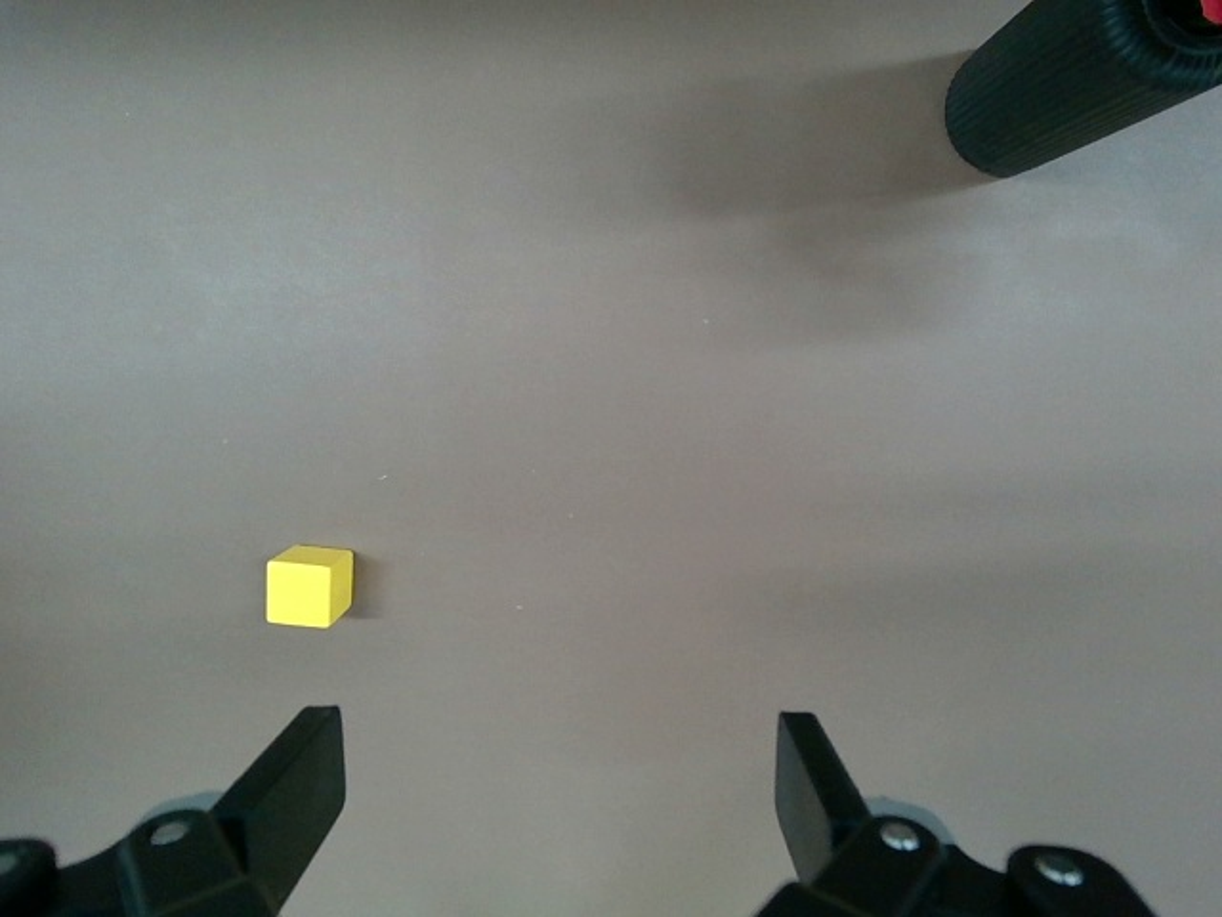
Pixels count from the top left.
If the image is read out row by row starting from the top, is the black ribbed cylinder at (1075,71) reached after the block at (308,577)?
No

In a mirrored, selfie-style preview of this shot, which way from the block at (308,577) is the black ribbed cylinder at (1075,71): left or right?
Left

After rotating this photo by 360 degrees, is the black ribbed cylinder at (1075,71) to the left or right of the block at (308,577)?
Right

